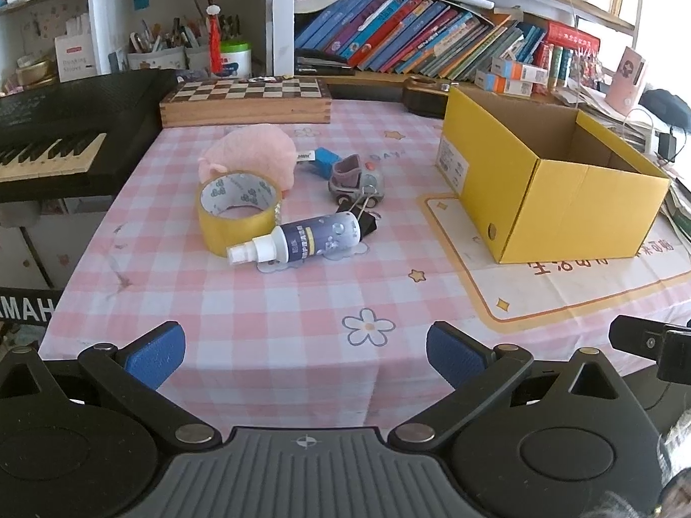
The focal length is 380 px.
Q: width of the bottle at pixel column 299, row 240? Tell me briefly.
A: Best guess: 31 mm.
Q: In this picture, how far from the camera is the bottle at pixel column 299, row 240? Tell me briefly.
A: 308 mm.
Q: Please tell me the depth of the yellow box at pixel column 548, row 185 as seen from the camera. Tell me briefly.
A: Looks like 270 mm.
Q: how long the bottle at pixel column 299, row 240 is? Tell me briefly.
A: Roughly 116 mm at its longest.
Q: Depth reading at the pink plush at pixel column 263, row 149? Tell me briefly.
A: Depth: 372 mm.
